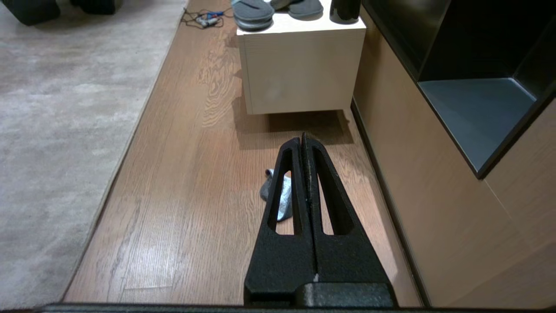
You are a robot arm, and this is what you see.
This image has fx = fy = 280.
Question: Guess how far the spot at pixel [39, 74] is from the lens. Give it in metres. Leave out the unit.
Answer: 1.419

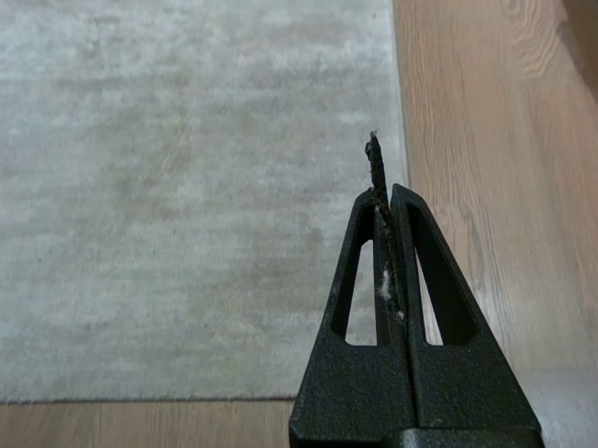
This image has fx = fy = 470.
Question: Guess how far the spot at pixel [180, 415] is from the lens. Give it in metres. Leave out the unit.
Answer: 0.712

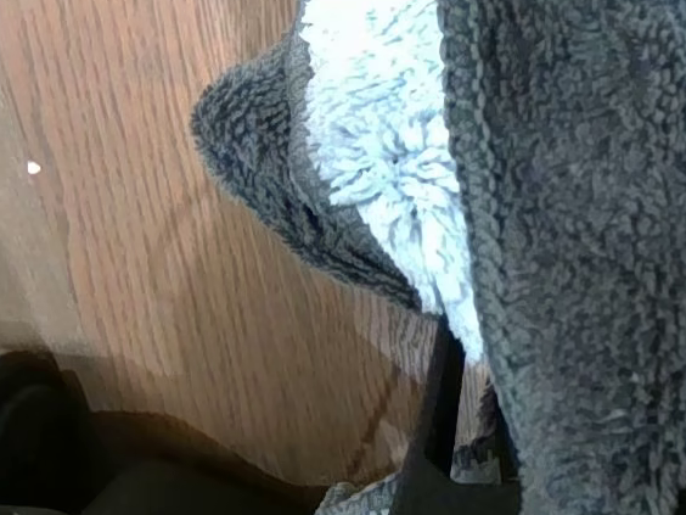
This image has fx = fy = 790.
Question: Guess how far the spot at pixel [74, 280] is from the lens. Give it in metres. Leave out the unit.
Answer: 0.531

